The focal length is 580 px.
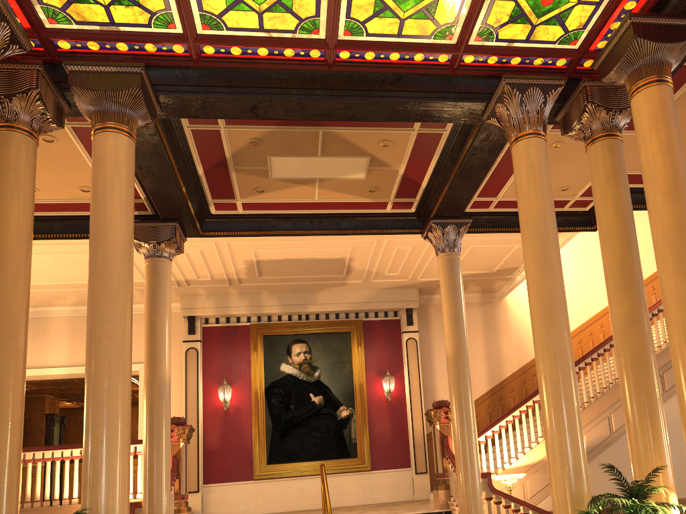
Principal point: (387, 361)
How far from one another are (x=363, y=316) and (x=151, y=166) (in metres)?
7.30

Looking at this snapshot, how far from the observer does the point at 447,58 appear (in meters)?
5.77

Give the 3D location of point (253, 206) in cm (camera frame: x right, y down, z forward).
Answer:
(-203, -228, 859)

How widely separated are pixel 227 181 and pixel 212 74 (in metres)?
2.29

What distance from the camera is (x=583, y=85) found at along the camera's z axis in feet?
19.0

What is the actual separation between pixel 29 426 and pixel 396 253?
10.2 metres

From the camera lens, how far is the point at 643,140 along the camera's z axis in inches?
201

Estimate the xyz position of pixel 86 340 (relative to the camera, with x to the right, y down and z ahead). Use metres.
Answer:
(-2.50, -0.17, 4.81)

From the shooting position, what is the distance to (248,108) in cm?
584

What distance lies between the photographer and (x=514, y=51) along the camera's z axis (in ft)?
18.7

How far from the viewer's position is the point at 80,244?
9.63 m

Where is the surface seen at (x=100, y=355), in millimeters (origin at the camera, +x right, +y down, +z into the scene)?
(-2337, -46, 4723)

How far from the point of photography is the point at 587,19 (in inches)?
213

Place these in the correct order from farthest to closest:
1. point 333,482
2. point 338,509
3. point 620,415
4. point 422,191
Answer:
1. point 333,482
2. point 338,509
3. point 620,415
4. point 422,191

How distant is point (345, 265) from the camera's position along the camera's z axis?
11.6m

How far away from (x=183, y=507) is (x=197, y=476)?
142 inches

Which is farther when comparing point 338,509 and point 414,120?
point 338,509

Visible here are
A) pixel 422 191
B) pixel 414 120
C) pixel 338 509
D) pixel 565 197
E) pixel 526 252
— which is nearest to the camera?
pixel 526 252

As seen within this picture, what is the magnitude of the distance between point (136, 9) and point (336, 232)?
4.52 metres

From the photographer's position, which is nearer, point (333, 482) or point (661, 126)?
point (661, 126)

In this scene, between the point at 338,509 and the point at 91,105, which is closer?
the point at 91,105

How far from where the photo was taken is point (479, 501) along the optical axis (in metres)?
8.18

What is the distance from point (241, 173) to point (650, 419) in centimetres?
578
